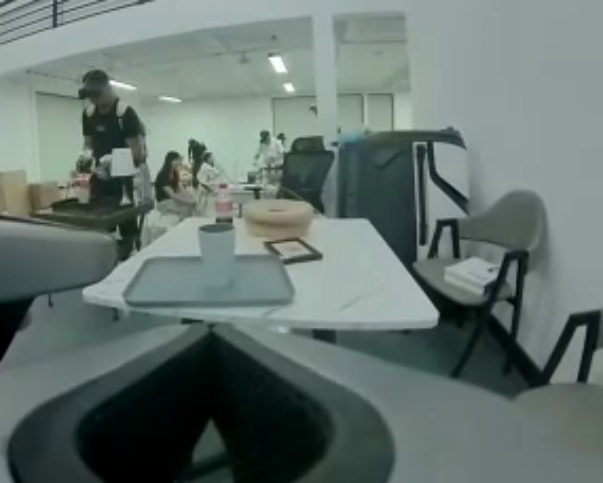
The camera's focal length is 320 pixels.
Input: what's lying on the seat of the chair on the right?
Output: A white book or stack of papers is on the chair's seat.
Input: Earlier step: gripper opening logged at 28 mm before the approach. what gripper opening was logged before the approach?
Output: 28 mm
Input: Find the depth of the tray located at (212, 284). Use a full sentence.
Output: Along the camera's viewing axis, the tray located at (212, 284) is 2.2 ft out.
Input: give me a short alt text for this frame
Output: Wrist camera view of a shared indoor workspace
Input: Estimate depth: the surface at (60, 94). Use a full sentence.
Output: From the lens, the surface at (60, 94) is about 16.7 ft away.
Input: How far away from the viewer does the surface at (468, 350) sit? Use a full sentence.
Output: The surface at (468, 350) appears at a camera distance of 4.5 ft.
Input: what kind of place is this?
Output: It's a bright indoor workspace with white walls and several people in the background.
